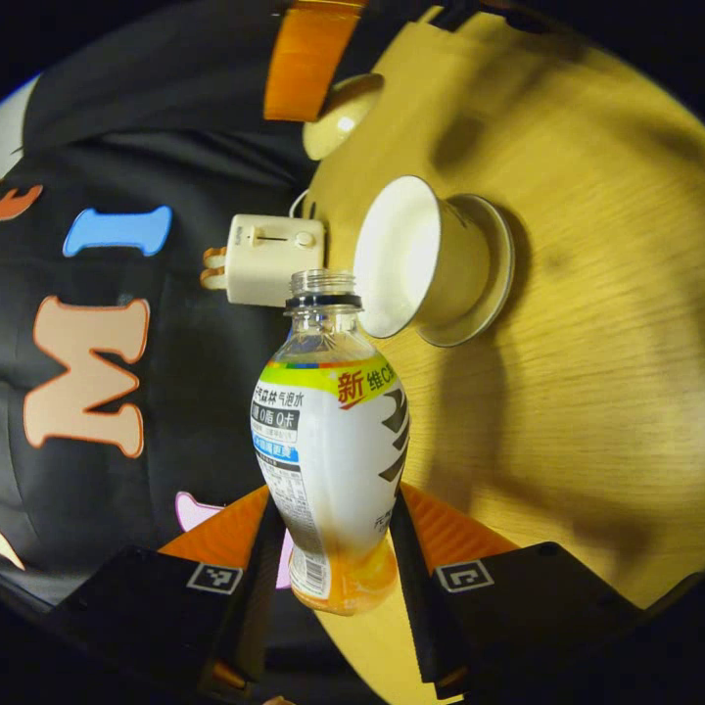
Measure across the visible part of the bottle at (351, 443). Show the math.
Actual span: about 5.2 cm
Endpoints: (252, 435), (406, 448)
Span in the image = sqrt((406 - 252)^2 + (448 - 435)^2) = 155 px
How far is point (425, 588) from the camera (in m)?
0.063
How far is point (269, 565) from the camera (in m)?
0.088
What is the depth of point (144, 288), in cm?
54.9
